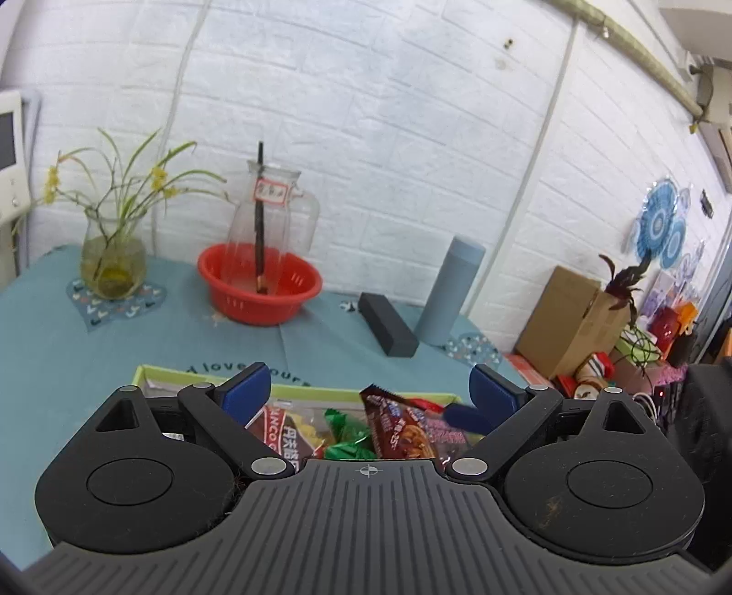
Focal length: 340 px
<question>what is distance of the green-rimmed box at (156,372) to the camera</question>
<answer>0.213 metres.</answer>
<question>Depth of the green wrapper at (348,435) from the viewer?</question>
<answer>0.217 metres.</answer>
<question>From where this photo was taken, how far away is the blue-grey bottle at (451,290)?</question>
<answer>0.551 metres.</answer>
<question>Camera-to-black box at (388,331) range?</question>
<answer>0.518 metres.</answer>
<question>Given 0.8 metres, is the plant vase at (113,261) nearer the camera than that?</question>
<answer>Yep.</answer>
<question>Camera-to-point at (163,130) range?</question>
<answer>0.427 metres.</answer>
